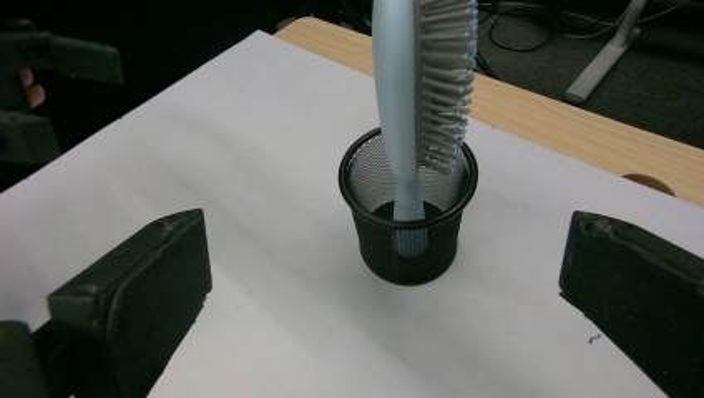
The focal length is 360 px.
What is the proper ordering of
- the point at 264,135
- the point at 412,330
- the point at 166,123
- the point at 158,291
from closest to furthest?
the point at 158,291, the point at 412,330, the point at 264,135, the point at 166,123

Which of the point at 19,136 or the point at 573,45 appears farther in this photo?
the point at 573,45

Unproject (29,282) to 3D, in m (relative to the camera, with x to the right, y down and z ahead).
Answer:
(-0.307, 0.081, 0.341)

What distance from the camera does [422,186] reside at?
31.0 cm

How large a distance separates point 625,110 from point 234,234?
1.401 meters

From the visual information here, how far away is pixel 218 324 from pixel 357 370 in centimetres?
12.0

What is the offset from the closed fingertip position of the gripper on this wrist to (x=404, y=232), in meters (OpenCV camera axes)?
(0.024, 0.015, 0.112)

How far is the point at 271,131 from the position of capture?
0.423m

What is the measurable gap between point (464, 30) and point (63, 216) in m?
0.437

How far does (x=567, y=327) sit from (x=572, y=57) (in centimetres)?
150.3

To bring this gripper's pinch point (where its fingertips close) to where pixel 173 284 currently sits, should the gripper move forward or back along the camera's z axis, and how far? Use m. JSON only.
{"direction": "back", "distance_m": 0.042}

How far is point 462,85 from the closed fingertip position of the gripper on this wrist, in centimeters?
8.1

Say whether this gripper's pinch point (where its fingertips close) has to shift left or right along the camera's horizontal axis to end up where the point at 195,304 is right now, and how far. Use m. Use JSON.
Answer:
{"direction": "left", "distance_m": 0.043}

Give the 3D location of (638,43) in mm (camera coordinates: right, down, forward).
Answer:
(1124, -605, 1403)

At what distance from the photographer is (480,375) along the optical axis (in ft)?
0.810

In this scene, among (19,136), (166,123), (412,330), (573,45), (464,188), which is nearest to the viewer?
(19,136)

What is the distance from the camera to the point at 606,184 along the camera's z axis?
319 millimetres

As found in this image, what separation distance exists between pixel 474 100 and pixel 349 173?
262 mm

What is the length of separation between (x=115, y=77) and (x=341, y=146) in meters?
0.212

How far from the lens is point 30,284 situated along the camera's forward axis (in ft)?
1.116

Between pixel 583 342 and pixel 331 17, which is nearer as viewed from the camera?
pixel 583 342

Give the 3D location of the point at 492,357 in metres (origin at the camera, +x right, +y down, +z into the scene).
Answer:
(0.099, 0.112, 0.252)

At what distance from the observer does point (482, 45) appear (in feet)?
5.019

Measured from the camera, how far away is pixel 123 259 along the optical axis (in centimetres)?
6.3

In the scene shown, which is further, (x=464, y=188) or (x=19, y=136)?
(x=464, y=188)

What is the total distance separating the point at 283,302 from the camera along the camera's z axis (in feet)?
0.976

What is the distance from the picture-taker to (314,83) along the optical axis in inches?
18.37
